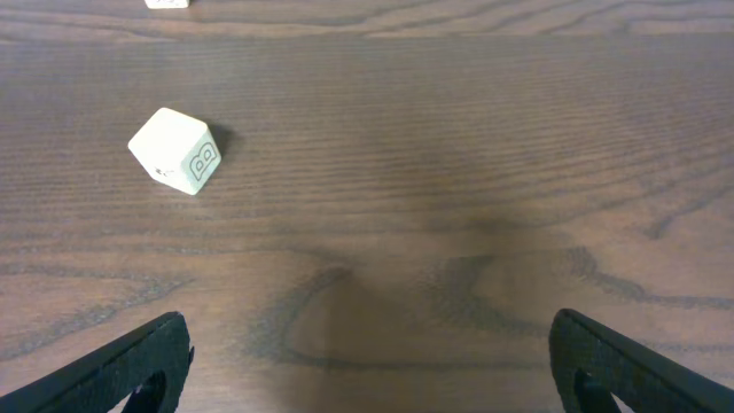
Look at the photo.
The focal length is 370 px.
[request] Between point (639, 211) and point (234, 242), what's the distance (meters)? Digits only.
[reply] 0.24
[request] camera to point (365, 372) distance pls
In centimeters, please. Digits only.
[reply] 17
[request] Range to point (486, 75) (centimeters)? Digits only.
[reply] 27
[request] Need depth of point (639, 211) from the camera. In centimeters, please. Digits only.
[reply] 22
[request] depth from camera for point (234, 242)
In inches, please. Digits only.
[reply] 8
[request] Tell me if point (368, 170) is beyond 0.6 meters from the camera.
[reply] no
